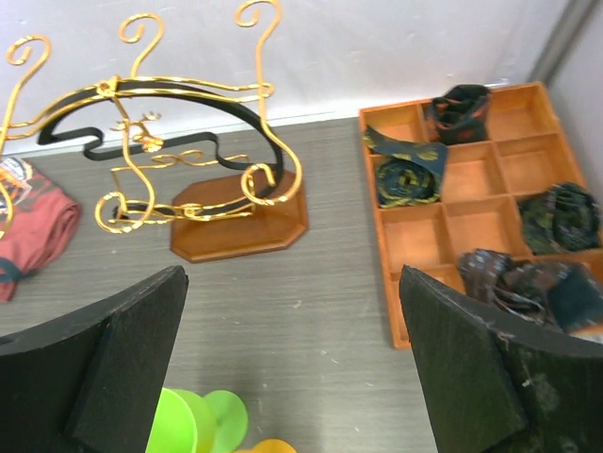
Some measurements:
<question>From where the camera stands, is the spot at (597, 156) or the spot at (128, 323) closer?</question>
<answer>spot at (128, 323)</answer>
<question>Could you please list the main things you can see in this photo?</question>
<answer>A gold and black metal rack, a divided tray holding dark bundles of fabric, a reddish cloth item, and some bright green and orange objects.</answer>
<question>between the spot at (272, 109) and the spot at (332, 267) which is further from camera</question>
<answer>spot at (272, 109)</answer>
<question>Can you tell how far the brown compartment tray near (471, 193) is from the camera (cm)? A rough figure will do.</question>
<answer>52</answer>
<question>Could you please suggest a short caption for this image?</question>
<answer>Metal rack and sorting tray on a grey surface</answer>
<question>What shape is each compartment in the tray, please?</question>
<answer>Roughly square</answer>
